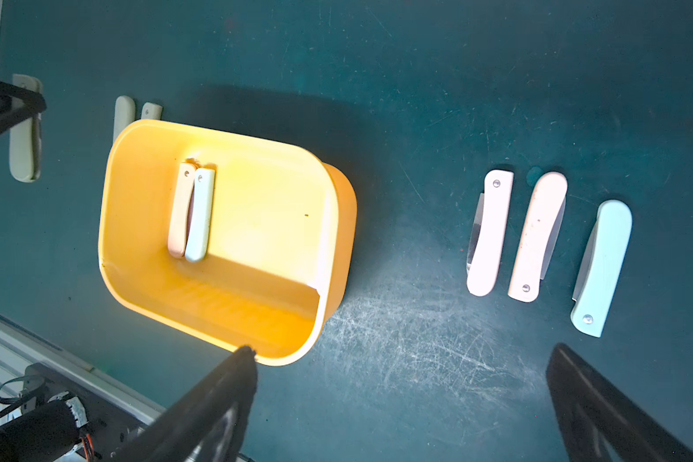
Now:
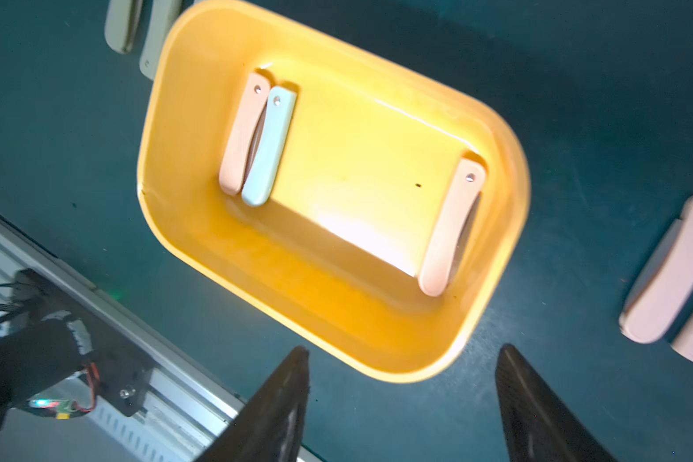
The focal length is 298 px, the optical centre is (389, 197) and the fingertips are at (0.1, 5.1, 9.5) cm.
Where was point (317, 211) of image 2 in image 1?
[241, 254]
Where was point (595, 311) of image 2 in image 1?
[448, 280]
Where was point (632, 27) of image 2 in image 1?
[417, 70]
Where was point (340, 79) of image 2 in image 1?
[242, 153]
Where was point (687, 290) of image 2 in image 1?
[501, 245]
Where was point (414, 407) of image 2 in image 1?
[341, 403]
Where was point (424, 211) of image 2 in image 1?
[312, 234]
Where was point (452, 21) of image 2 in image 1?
[307, 94]
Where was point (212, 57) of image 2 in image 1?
[148, 160]
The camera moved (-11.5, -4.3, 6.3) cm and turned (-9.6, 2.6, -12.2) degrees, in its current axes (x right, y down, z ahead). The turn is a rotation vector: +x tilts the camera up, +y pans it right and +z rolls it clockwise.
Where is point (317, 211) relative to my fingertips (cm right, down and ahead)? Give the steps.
Same point in image 1: (241, 254)
Lens distortion: small
Without the rotation = (241, 254) rotated by (9.6, -2.6, 12.2) degrees = (222, 170)
Shift in x = 222 - 317 = -95 px
Pixels from centre = 222 - 389 = -167 px
Depth = (focal length * move right - pixels from centre * move ahead) / shift = (298 * (-11.5) - (-167) * 6.3) / (-95) = (-3427 - (-1052.1)) / (-95) = -2374.9 / (-95) = 25.0 cm
Right of the camera = (x - centre x) * depth / focal length = (317 - 389) * 25.0 / 298 = -6.0 cm
Down from the camera = (y - centre y) * depth / focal length = (211 - 197) * 25.0 / 298 = 1.2 cm
From the fingertips = (right, down, depth) - fingertips = (-6.0, 1.2, 25.0) - (0.1, 5.1, 9.5) = (-6.1, -3.9, 15.5) cm
Would the fingertips close on that exact spot? no
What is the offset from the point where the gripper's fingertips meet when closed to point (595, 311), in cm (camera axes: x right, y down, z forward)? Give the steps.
Same point in image 1: (448, 280)
Lens distortion: small
Without the rotation = (448, 280) rotated by (9.6, -2.6, 12.2) degrees = (419, 237)
Shift in x = 419 - 595 = -176 px
Pixels from centre = 419 - 389 = 30 px
Depth = (focal length * move right - pixels from centre * move ahead) / shift = (298 * (-11.5) - 30 * 6.3) / (-176) = (-3427 - 189) / (-176) = -3616 / (-176) = 20.5 cm
Right of the camera ≈ 14.2 cm
Down from the camera ≈ 7.4 cm
From the fingertips = (right, down, depth) - fingertips = (14.2, 7.4, 20.5) - (0.1, 5.1, 9.5) = (14.1, 2.3, 11.0) cm
Would the fingertips close on that exact spot? no
